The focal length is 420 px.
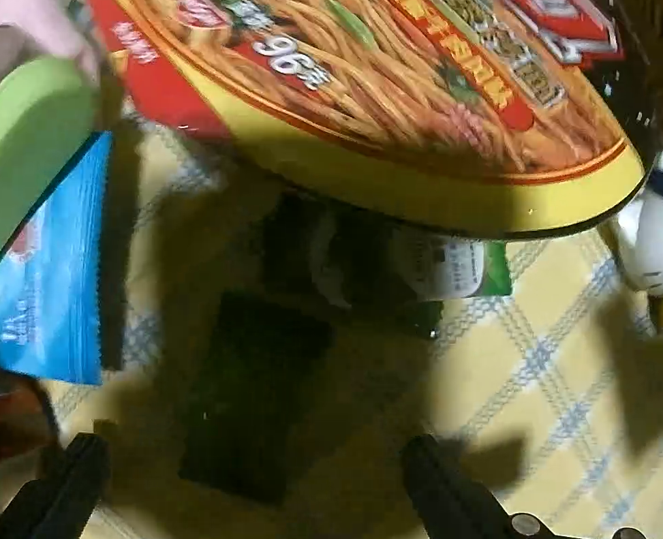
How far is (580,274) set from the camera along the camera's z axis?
0.519 feet

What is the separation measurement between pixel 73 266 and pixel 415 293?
0.356ft

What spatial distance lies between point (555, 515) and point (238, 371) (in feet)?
0.506

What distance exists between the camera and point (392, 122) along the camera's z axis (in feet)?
0.326

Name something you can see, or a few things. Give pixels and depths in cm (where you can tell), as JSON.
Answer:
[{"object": "dark green packet", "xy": [253, 394], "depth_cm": 13.2}, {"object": "UFO noodle bowl", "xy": [367, 39]}, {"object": "blue sachet", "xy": [52, 291]}]

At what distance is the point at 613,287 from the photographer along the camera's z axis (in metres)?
0.161

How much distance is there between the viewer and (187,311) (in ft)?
0.432

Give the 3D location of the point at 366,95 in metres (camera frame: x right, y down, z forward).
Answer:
(0.010, -0.044, 0.100)

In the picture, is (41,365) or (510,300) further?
(510,300)

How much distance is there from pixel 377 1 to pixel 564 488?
196 millimetres

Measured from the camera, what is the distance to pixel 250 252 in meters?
0.138

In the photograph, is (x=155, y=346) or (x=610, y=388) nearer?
(x=155, y=346)

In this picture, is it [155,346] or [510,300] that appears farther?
[510,300]

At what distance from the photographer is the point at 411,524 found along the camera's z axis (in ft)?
0.441

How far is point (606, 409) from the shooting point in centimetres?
15.4

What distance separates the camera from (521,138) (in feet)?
0.339

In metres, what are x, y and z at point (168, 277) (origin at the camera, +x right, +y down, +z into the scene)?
(-0.054, 0.002, 0.132)
